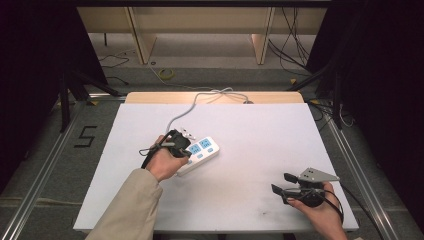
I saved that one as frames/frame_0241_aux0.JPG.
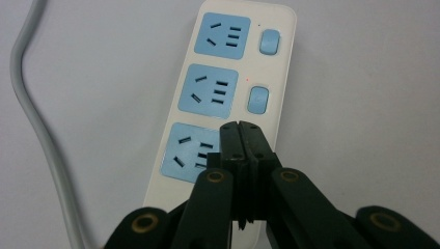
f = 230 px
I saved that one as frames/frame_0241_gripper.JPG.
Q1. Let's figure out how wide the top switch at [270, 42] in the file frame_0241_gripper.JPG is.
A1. 1.3 cm

